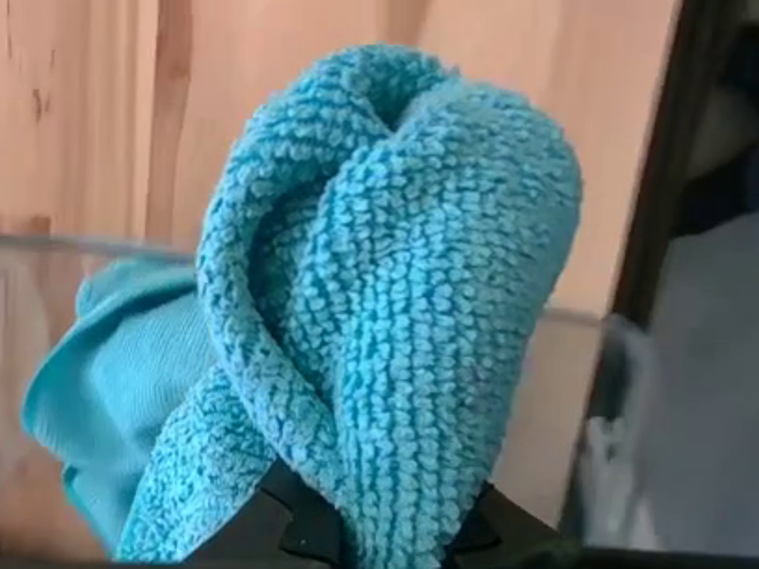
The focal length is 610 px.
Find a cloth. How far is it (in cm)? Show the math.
Location: (391, 222)
Endpoints: (199, 293), (510, 397)
Size in the image = √((510 − 199)² + (397 − 293)²) = 328 px
True size ≈ 4.5 cm
Depth = focal length × true size ÷ size in the image = 610 × 4.5 ÷ 328 = 8.4 cm
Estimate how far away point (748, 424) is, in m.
1.129
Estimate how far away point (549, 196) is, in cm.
8.6
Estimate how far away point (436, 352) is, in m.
0.078
